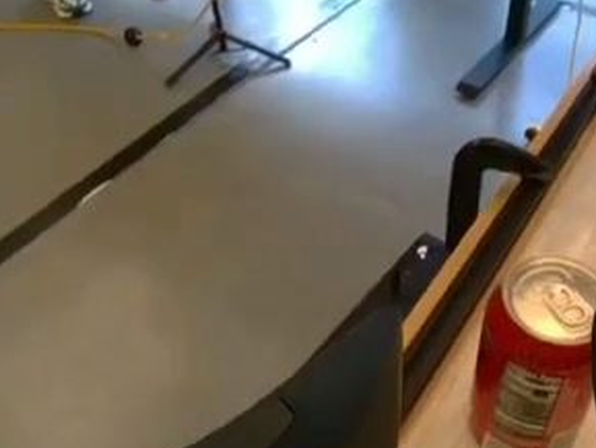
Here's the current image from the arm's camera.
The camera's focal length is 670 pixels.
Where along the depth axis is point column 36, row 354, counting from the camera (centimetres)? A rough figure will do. About 153 centimetres.
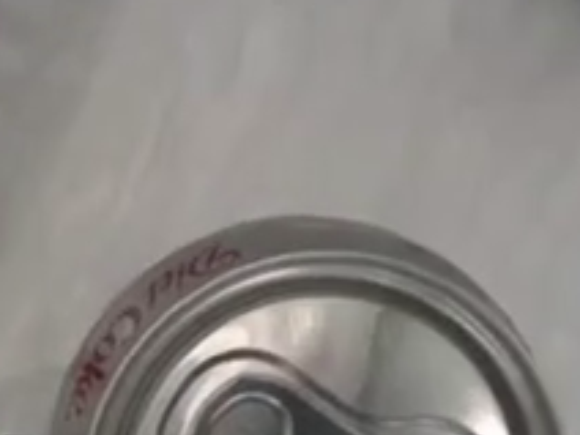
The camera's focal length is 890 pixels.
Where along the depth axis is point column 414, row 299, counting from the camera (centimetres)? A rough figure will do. About 10 centimetres.
